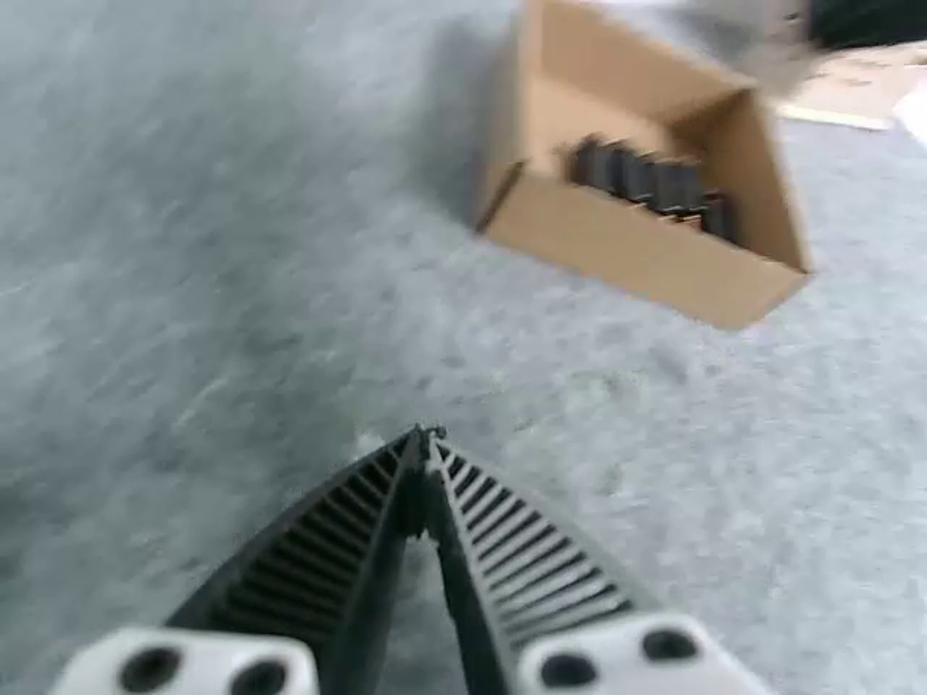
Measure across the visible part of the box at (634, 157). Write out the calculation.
True size ≈ 16.3 cm
Edges: (494, 104), (794, 219)
Size in pixels = √((794 − 494)² + (219 − 104)²) = 321 px
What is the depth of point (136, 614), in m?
0.182
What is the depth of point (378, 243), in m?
0.284
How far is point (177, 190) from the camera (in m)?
0.260
